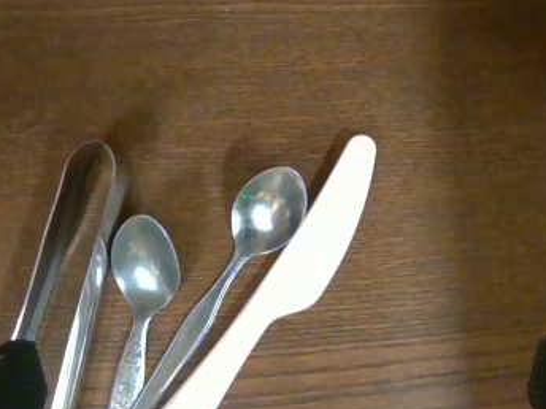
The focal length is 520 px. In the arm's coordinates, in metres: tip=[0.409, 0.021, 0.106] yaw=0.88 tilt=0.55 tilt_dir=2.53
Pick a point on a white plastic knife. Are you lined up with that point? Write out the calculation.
White plastic knife: pixel (294, 284)
Where the gripper would land: (300, 294)
Gap right in the image ≈ -0.003 m
Gap up in the image ≈ 0.003 m
Image right, in the arm's axes = (cos(yaw), sin(yaw)) = (cos(0.88), sin(0.88)) = (0.637, 0.771)
Image up, in the arm's axes = (-sin(yaw), cos(yaw)) = (-0.771, 0.637)
Move = gap right × image right + gap up × image up = -0.003 × (0.637, 0.771) + 0.003 × (-0.771, 0.637) = (-0.004, 0.000) m
Goal = tip + move = (0.409, 0.021) + (-0.004, 0.000) = (0.405, 0.021) m
Distance to move = √((-0.004)² + 0.000²) = 0.004 m
Lined up (within 0.02 m)? 0.004 < 0.02, so yes
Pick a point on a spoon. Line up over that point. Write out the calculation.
Spoon: pixel (142, 256)
Where the gripper would land: (300, 294)
Gap right in the image ≈ -0.060 m
Gap up in the image ≈ 0.014 m
Image right, in the arm's axes = (cos(yaw), sin(yaw)) = (cos(0.88), sin(0.88)) = (0.637, 0.771)
Image up, in the arm's axes = (-sin(yaw), cos(yaw)) = (-0.771, 0.637)
Move = gap right × image right + gap up × image up = -0.060 × (0.637, 0.771) + 0.014 × (-0.771, 0.637) = (-0.049, -0.037) m
Goal = tip + move = (0.409, 0.021) + (-0.049, -0.037) = (0.360, -0.016) m
Distance to move = √((-0.049)² + (-0.037)²) = 0.061 m
Lined up before moving (within 0.02 m)? 0.061 ≥ 0.02, so no
